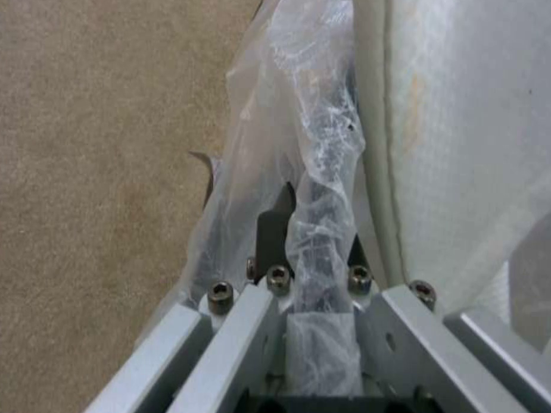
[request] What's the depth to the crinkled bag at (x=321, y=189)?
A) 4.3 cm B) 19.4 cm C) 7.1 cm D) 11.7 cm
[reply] D)
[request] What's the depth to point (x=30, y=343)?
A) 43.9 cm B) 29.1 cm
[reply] B)
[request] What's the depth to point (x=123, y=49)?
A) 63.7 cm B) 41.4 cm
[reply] B)
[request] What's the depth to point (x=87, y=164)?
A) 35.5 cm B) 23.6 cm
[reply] A)
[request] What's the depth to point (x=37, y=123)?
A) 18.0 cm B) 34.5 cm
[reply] B)
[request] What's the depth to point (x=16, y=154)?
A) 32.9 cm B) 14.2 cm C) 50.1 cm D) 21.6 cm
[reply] A)
